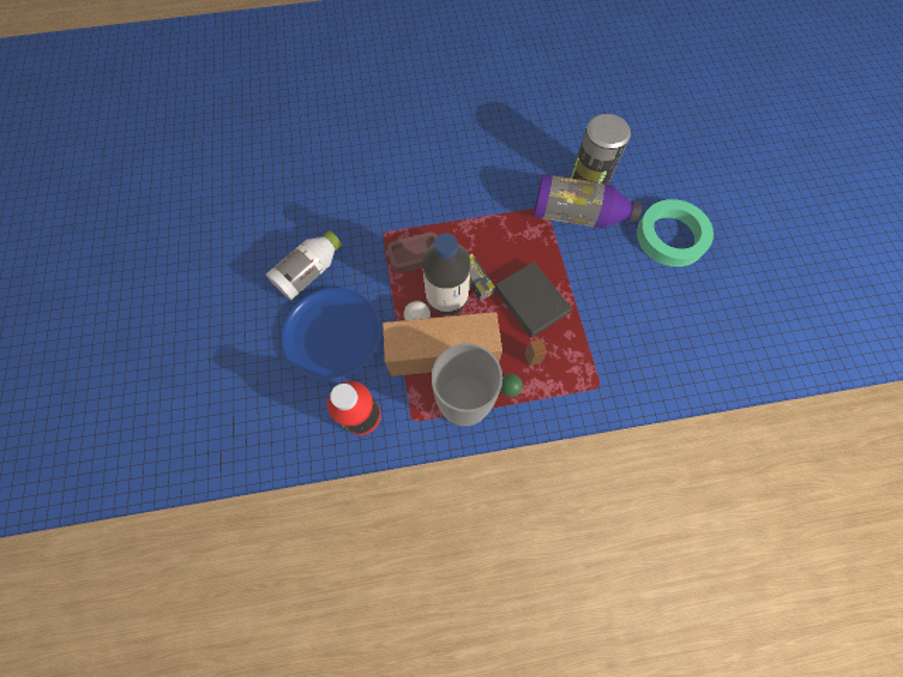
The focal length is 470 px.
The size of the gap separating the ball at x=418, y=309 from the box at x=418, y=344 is 9mm.
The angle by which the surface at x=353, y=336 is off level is 0°.
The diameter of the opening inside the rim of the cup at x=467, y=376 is 80mm.
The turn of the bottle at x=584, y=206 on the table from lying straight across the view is 12°.
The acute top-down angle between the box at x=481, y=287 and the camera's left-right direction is 60°.
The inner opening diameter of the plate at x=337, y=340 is 145mm.
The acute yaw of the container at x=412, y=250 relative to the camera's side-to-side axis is 16°.
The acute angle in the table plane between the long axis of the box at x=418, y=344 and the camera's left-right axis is 6°.
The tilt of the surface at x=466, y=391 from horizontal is 0°.
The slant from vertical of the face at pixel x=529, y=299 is 90°.
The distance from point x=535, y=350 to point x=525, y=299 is 98mm.
